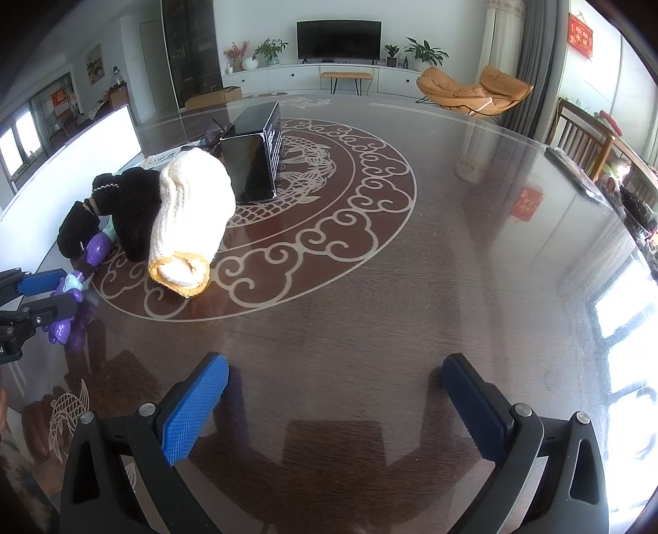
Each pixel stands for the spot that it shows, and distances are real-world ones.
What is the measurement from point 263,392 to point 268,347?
0.075 feet

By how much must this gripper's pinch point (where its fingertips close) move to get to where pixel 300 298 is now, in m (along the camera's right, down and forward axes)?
(-0.019, -0.028, 0.006)

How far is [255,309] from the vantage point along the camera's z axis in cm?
13.1

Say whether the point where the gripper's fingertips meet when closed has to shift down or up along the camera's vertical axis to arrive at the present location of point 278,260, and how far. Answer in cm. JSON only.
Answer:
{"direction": "up", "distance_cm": 5.0}

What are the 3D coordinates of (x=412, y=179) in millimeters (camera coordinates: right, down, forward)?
(72, -94, 209)

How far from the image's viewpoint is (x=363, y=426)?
9.7 cm

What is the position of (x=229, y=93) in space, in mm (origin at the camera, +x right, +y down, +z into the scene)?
(-1122, -2046, 1985)

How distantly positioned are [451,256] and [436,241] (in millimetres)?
16

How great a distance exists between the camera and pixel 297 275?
0.474 feet

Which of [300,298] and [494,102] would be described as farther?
[494,102]

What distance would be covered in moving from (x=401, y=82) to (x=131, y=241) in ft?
9.053

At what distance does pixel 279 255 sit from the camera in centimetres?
15.4

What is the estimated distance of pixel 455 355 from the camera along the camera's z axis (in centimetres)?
10.3

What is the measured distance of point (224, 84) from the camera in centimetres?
210.3

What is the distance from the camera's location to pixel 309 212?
0.178 metres

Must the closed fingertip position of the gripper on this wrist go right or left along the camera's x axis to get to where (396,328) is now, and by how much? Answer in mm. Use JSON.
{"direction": "right", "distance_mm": 31}

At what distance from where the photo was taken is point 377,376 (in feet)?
0.362

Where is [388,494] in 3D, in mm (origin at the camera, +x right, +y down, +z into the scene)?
(23, 90, 77)

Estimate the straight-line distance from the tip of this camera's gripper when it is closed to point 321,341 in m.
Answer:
0.013

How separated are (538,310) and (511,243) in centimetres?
6.1

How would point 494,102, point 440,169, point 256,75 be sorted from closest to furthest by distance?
point 440,169 < point 494,102 < point 256,75

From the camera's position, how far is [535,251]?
16.0 centimetres

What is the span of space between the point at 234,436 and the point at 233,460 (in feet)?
0.039

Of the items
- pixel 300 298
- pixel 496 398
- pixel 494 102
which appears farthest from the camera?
pixel 494 102

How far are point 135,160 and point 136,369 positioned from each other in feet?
1.238

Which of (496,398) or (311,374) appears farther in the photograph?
(311,374)

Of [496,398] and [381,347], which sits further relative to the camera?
[381,347]
